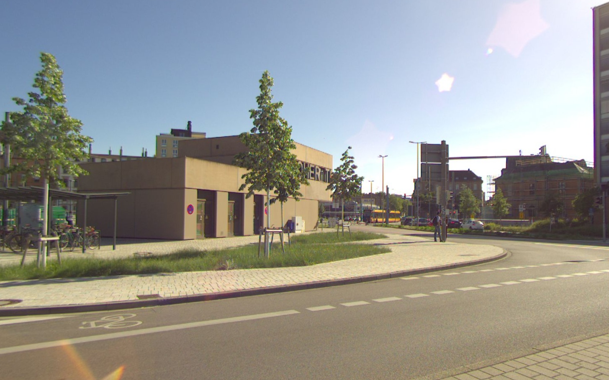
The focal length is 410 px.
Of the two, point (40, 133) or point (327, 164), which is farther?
point (327, 164)

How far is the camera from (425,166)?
26.3m

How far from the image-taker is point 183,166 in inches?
924

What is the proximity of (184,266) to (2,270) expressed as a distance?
14.3 feet

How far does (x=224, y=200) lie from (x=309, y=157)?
13.6 m

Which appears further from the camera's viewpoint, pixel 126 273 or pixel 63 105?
pixel 63 105

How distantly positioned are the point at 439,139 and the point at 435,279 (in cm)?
1862

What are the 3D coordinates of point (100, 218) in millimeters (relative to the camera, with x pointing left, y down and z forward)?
(12828, 1730, 26192)

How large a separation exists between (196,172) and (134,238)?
4880 millimetres

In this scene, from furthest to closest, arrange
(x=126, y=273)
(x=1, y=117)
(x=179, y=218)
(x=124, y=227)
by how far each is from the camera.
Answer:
(x=124, y=227), (x=179, y=218), (x=1, y=117), (x=126, y=273)

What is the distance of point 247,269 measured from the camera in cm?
1048

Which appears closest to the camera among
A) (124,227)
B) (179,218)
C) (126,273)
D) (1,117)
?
(126,273)

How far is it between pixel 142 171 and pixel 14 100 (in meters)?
13.7

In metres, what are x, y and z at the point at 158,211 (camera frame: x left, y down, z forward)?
(8.43, 1.22, 24.11)

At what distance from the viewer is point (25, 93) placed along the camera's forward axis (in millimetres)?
11694

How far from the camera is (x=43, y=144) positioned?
1115cm

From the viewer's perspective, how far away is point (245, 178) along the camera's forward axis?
13636mm

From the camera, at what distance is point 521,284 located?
8.33 meters

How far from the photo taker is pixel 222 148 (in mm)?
33562

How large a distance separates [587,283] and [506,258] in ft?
16.7

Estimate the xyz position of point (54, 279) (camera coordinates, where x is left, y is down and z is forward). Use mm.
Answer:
(5658, 1957, 9423)

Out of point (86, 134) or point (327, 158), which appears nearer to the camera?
point (86, 134)

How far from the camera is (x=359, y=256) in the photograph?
14.0 m
